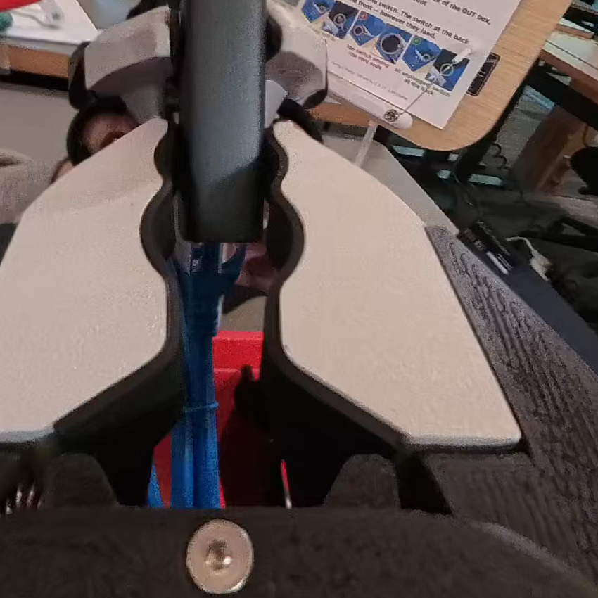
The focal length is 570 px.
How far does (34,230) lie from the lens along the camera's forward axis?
8.9 cm

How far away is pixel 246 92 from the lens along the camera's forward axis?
0.110 metres

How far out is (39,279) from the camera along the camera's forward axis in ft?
0.266

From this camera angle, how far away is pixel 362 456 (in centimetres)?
6.9

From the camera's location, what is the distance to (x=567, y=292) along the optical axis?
221.9cm

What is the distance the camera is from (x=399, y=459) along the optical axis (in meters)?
0.071

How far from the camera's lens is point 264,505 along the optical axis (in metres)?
0.321

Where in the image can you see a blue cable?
(200, 365)

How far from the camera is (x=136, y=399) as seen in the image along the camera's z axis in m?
0.072
